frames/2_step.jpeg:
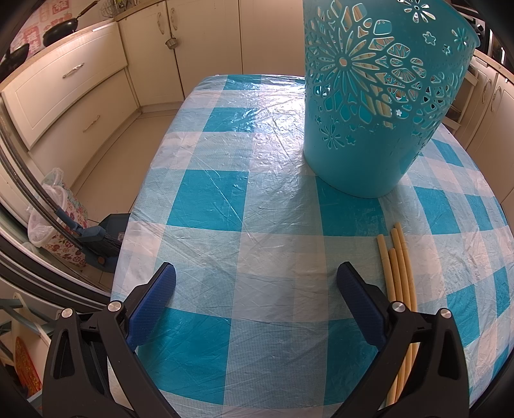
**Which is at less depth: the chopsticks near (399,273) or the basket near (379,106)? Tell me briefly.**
The basket is closest.

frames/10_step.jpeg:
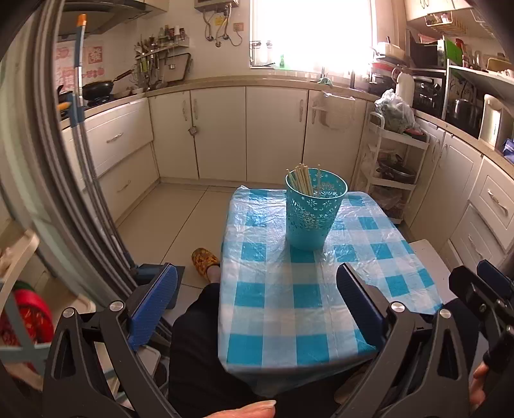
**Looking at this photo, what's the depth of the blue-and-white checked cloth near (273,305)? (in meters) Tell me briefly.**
That's 0.334 metres.

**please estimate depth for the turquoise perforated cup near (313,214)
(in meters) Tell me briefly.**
Roughly 0.372 metres from the viewpoint.

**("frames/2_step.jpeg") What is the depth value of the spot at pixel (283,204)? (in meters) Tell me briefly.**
Around 0.143 metres.

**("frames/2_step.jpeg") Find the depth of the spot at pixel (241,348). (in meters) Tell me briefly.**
The depth is 0.088 metres.

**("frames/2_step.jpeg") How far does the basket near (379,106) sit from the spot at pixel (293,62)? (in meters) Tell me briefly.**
~0.924 metres

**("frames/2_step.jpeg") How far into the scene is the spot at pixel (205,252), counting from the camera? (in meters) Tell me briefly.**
Its depth is about 0.122 metres.

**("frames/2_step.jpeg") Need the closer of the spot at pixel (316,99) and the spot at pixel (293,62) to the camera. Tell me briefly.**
The spot at pixel (316,99) is nearer.

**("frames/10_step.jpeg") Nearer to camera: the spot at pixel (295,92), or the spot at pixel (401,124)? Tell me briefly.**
That would be the spot at pixel (401,124).

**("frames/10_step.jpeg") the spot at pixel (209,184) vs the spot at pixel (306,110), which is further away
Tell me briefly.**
The spot at pixel (209,184) sits farther back.

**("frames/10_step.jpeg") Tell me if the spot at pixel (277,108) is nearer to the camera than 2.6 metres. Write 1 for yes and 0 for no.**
1

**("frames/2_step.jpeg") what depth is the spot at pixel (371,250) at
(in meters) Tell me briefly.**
It's about 0.120 metres away.

